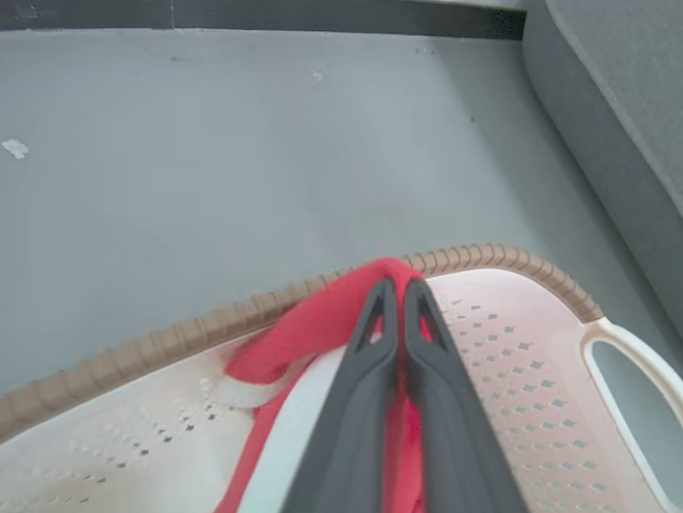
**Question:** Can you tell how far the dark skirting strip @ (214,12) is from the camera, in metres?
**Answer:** about 0.372 metres

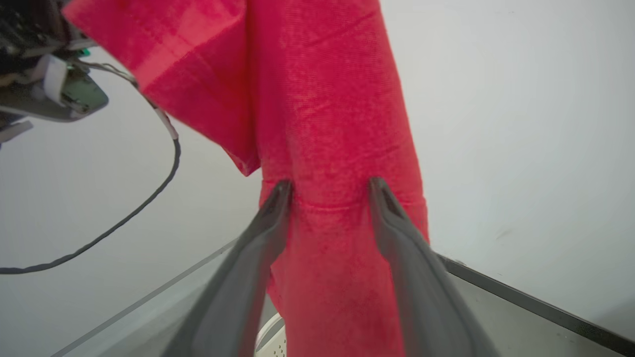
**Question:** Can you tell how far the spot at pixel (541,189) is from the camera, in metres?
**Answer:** about 0.427 metres

